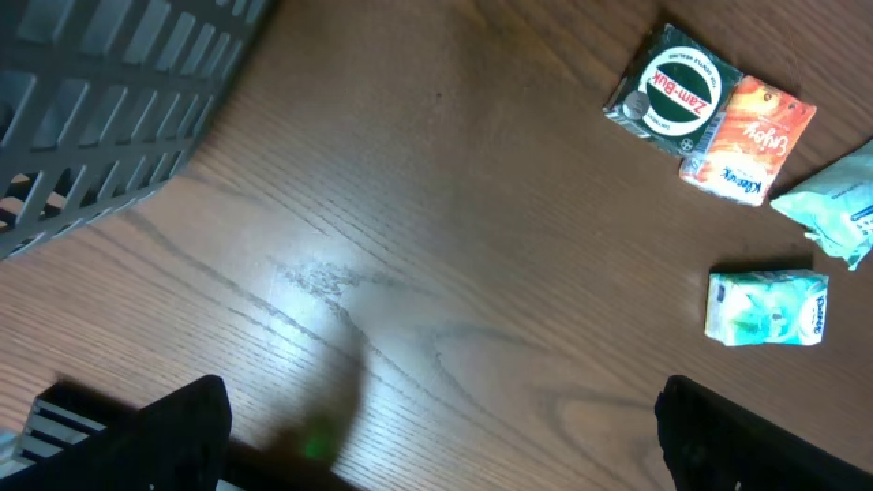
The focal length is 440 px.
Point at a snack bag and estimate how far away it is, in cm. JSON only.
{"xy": [731, 168], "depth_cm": 29.4}
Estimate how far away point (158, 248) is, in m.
0.323
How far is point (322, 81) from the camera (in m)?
0.301
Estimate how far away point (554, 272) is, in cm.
33.7
